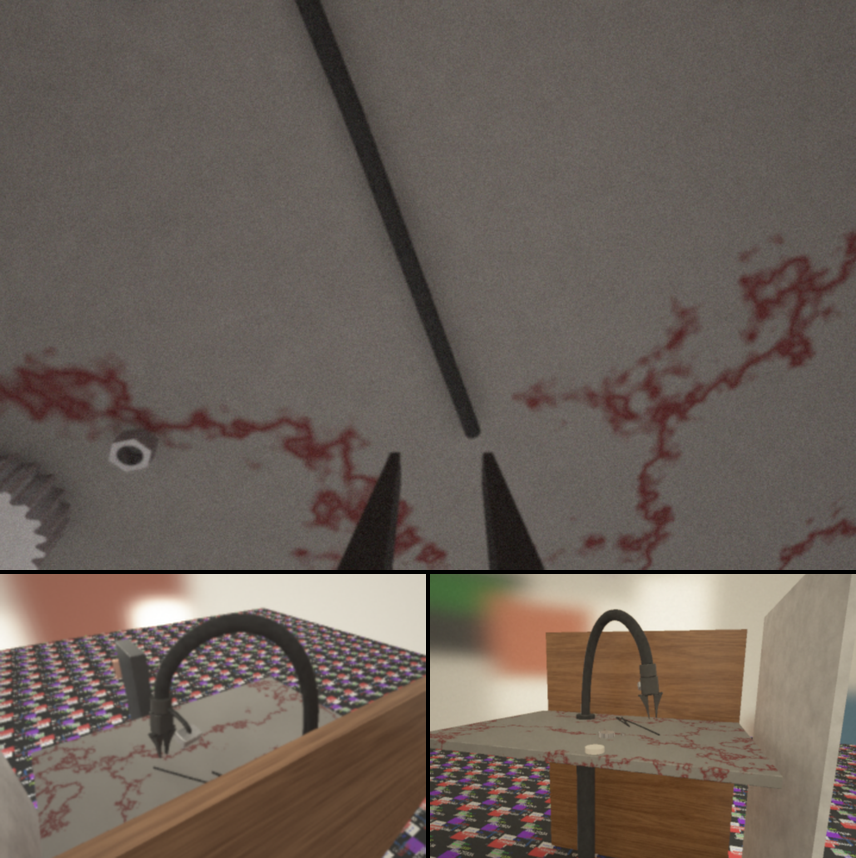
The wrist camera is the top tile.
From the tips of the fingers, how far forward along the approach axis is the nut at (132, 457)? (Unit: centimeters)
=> 3.6 centimeters
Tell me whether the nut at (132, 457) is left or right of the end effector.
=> left
